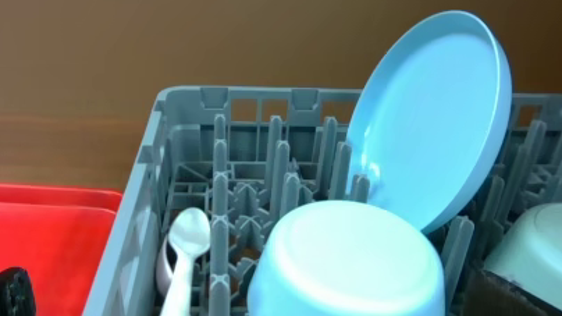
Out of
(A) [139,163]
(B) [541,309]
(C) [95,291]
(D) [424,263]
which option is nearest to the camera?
(B) [541,309]

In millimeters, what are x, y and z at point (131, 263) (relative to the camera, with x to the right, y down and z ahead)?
(-85, 60, 256)

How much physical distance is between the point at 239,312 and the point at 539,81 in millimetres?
555

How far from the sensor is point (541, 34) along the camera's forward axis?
61.6 cm

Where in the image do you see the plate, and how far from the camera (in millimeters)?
[430, 114], 377 millimeters

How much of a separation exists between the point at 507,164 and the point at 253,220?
11.48 inches

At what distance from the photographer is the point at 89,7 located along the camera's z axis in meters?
0.539

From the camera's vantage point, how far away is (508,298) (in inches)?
3.36

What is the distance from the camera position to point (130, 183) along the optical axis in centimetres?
29.3

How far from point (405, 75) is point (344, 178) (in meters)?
0.110

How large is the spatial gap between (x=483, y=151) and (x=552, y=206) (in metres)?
0.105

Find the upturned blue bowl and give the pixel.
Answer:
(349,273)

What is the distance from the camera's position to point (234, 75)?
600 millimetres

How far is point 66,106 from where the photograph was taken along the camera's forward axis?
59.7 cm

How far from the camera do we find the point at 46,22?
1.783 ft

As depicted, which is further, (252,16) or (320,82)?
(320,82)

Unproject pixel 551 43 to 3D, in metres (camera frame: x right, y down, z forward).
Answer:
(0.365, -0.155, 0.624)

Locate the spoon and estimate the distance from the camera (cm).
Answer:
(180, 280), 30.1 cm

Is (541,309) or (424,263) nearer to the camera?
(541,309)

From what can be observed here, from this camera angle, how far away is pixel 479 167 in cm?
27.9
